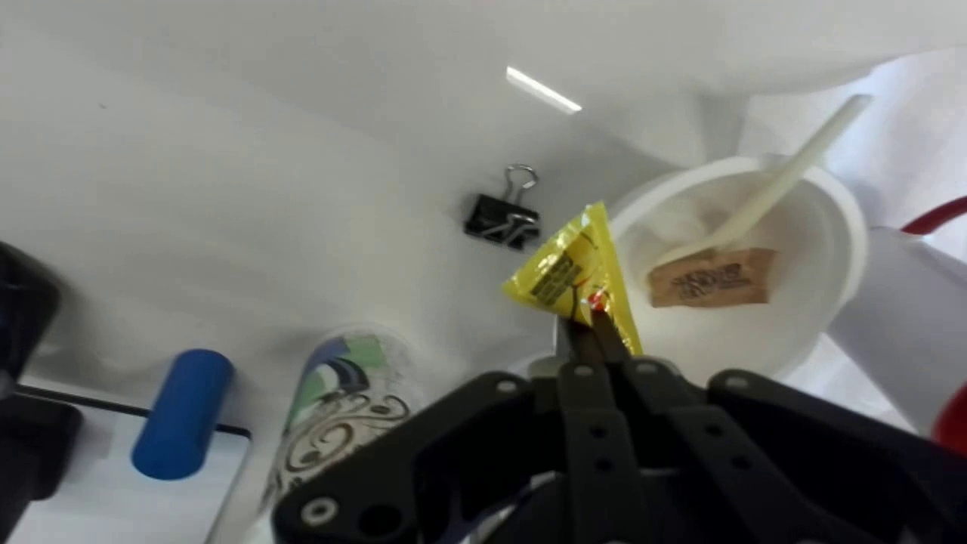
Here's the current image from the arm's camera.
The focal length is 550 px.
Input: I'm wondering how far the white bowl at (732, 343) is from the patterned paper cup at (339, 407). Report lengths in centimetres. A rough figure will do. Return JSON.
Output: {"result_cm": 22}
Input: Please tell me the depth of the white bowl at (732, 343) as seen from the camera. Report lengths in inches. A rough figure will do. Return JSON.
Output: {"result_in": 13}
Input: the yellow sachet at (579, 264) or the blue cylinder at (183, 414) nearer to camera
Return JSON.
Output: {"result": "yellow sachet"}
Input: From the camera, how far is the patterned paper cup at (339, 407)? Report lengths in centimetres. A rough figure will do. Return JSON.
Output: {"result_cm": 24}
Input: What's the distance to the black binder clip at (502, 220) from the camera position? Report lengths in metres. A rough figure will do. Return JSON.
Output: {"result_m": 0.27}
